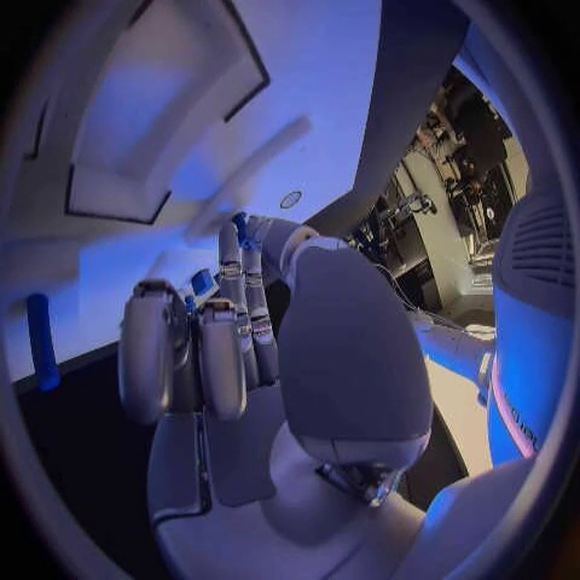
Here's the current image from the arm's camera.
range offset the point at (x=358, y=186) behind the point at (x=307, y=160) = 11.2 centimeters
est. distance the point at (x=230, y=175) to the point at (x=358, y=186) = 21.4 centimeters
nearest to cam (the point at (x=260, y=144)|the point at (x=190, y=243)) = the point at (x=260, y=144)
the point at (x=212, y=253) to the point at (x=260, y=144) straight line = 10.4 centimeters
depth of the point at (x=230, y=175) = 8.5 centimeters
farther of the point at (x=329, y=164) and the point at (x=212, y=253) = the point at (x=212, y=253)
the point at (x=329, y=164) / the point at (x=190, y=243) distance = 13.5 centimeters
